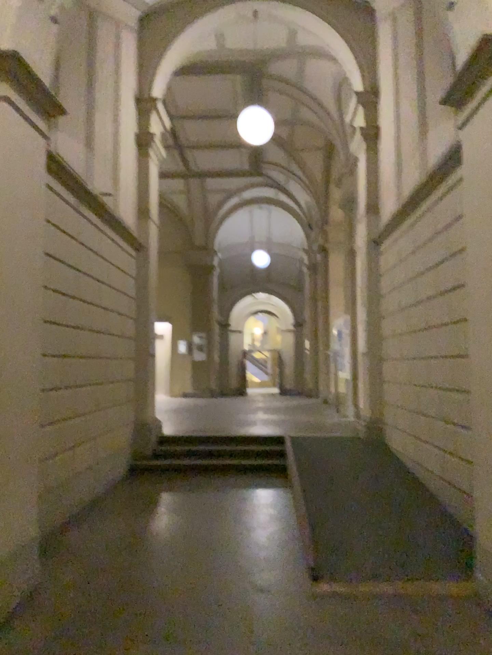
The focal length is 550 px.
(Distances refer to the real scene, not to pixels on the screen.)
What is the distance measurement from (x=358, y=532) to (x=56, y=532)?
7.83 feet

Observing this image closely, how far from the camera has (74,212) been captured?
488 centimetres

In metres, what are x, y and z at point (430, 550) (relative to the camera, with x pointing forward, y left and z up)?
(3.86, -1.31, -1.62)

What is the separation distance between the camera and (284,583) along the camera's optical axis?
135 inches

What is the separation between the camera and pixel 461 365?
4.46 metres

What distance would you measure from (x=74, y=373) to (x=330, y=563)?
8.66 feet

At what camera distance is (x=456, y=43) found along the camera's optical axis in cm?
349

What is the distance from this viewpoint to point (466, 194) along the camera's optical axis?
134 inches

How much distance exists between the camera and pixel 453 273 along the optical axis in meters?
4.52

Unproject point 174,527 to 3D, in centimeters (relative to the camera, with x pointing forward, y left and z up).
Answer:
(454, 59, -172)

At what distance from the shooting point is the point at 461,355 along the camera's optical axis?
14.8 ft

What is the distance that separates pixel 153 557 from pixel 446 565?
199cm

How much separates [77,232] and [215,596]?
3.24m

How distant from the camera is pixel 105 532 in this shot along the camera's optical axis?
4.43m

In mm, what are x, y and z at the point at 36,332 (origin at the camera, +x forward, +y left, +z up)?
(3287, 1256, -74)

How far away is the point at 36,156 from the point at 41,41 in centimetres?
72

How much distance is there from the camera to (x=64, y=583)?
134 inches
